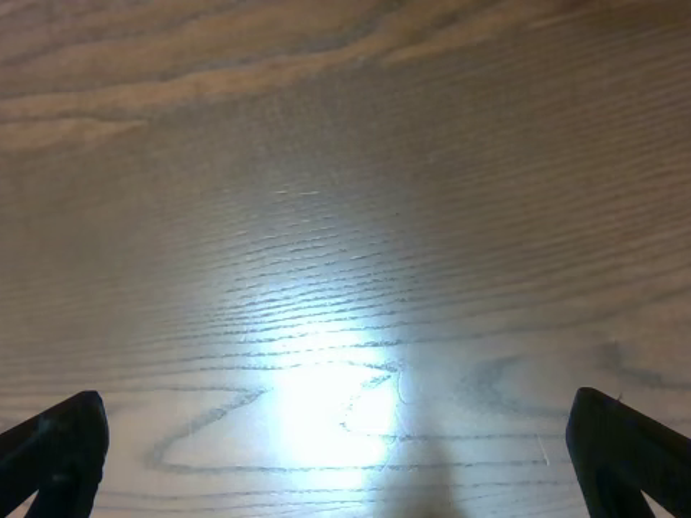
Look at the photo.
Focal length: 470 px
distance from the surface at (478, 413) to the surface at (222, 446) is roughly 7 inches
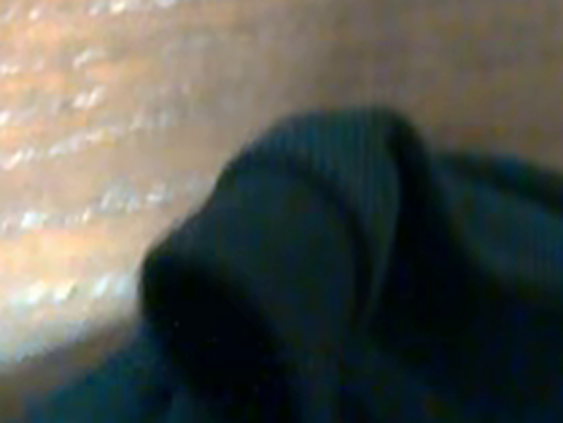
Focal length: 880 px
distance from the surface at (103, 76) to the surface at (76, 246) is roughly 1 inch
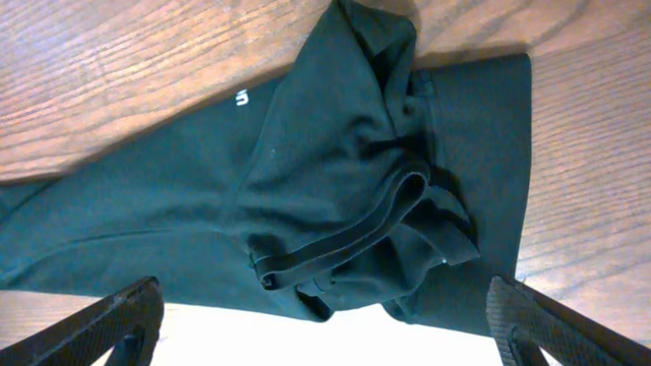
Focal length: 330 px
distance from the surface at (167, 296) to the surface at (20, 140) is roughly 9 inches
